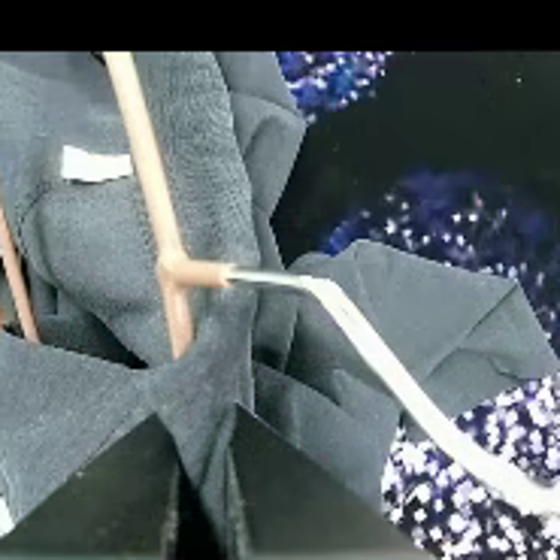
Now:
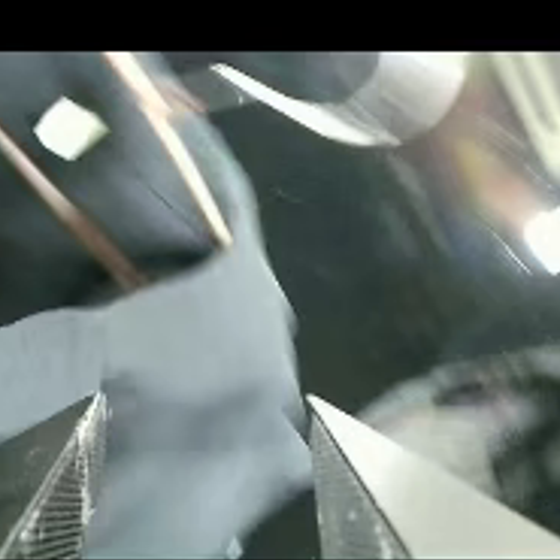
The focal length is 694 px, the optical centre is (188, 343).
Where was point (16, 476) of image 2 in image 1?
on the gripper
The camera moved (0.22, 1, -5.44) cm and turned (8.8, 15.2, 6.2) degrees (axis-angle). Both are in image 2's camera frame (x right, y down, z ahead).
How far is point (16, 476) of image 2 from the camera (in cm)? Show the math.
Match in image 1: it moves with the camera, so can't triangulate
Depth by eye ≈ 11.6 cm
